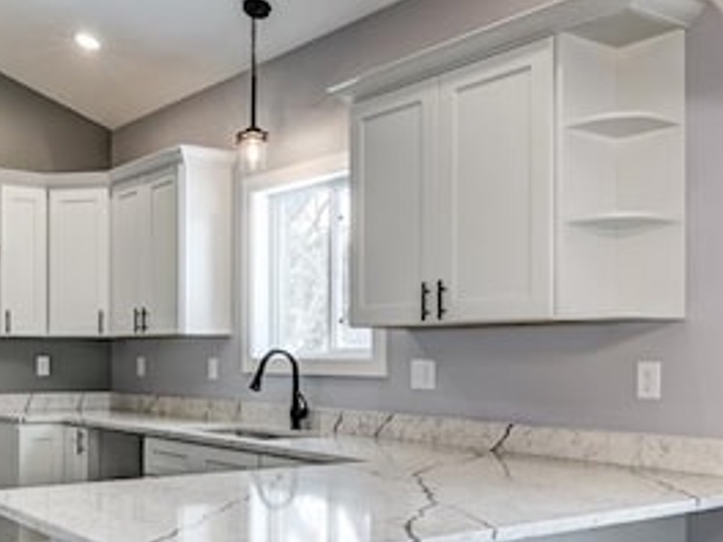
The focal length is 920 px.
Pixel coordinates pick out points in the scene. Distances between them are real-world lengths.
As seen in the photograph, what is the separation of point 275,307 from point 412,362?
3.52ft

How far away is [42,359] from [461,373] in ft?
9.56

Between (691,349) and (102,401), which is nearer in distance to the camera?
(691,349)

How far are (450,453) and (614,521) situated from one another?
1239 mm

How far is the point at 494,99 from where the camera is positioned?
316 centimetres

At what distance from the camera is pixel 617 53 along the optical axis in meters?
3.23

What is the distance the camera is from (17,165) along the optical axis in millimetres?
5458

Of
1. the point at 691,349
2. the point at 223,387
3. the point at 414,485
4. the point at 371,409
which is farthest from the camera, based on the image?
the point at 223,387

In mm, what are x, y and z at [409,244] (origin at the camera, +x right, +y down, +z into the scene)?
(153, -86, 3408)

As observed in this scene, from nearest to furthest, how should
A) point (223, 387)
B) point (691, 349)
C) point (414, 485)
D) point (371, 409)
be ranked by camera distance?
point (414, 485), point (691, 349), point (371, 409), point (223, 387)

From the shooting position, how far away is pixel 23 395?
17.5 feet

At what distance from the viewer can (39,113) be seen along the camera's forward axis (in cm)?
558

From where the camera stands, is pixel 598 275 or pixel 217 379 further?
pixel 217 379

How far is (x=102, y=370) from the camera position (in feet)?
18.9

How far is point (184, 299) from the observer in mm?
4691

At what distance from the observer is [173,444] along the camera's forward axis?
409 centimetres

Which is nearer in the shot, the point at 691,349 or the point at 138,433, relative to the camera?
the point at 691,349

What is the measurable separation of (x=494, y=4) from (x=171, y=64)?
76.1 inches

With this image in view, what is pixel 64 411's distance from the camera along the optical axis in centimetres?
540

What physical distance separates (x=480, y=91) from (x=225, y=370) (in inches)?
89.6

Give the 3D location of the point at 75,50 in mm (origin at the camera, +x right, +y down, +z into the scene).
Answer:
(-1599, -1241, 5048)

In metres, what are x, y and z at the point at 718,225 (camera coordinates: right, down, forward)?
(1.02, -0.12, 3.04)

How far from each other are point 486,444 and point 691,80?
1.39 m
